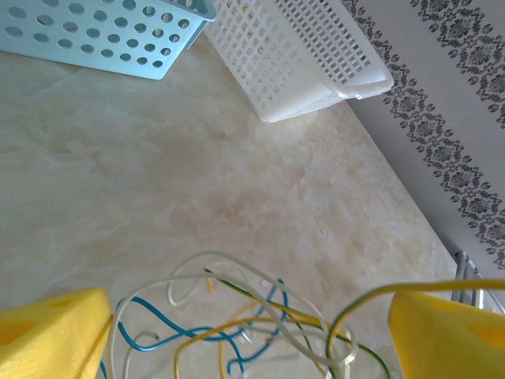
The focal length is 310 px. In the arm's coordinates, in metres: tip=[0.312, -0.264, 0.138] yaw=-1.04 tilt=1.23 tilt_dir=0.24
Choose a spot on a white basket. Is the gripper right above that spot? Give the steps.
White basket: pixel (298, 55)
Spot straight below the gripper: (111, 362)
Offset right in the image ≈ 0.069 m
Offset up in the image ≈ 0.252 m
Image right, in the arm's axes = (cos(yaw), sin(yaw)) = (cos(-1.04), sin(-1.04)) = (0.506, -0.862)
Image up, in the arm's axes = (-sin(yaw), cos(yaw)) = (0.862, 0.506)
Move = offset right × image right + offset up × image up = 0.069 × (0.506, -0.862) + 0.252 × (0.862, 0.506) = (0.252, 0.068) m
New position = tip + move = (0.312, -0.264) + (0.252, 0.068) = (0.564, -0.196) m
Length of the move = √(0.252² + 0.068²) = 0.261 m
Lined up (within 0.02 m)? 0.261 ≥ 0.02, so no
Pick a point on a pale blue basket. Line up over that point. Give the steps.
Pale blue basket: pixel (130, 37)
Spot straight below the gripper: (111, 362)
Offset right in the image ≈ -0.063 m, ignoring height (the point only appears right of the landing spot because of the viewpoint)
Offset up in the image ≈ 0.207 m
Image right, in the arm's axes = (cos(yaw), sin(yaw)) = (cos(-1.04), sin(-1.04)) = (0.506, -0.862)
Image up, in the arm's axes = (-sin(yaw), cos(yaw)) = (0.862, 0.506)
Move = offset right × image right + offset up × image up = -0.063 × (0.506, -0.862) + 0.207 × (0.862, 0.506) = (0.147, 0.159) m
New position = tip + move = (0.312, -0.264) + (0.147, 0.159) = (0.459, -0.105) m
Length of the move = √(0.147² + 0.159²) = 0.217 m
Already lined up (within 0.02 m)? 0.217 ≥ 0.02, so no
